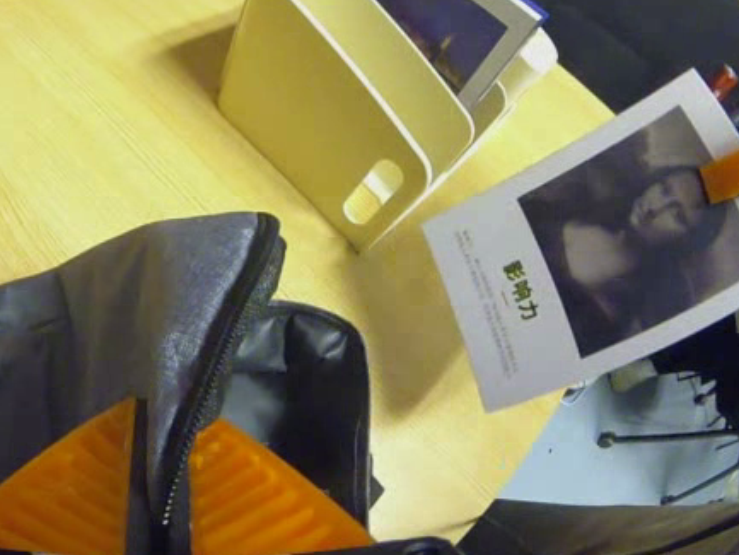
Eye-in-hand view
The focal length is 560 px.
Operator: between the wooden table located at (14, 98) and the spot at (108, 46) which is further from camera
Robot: the spot at (108, 46)
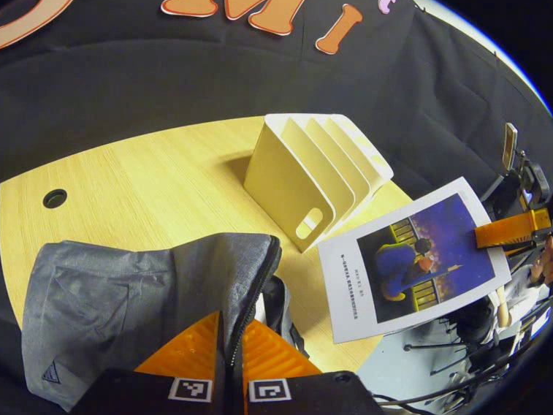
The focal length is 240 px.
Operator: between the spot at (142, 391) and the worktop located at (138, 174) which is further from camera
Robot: the worktop located at (138, 174)
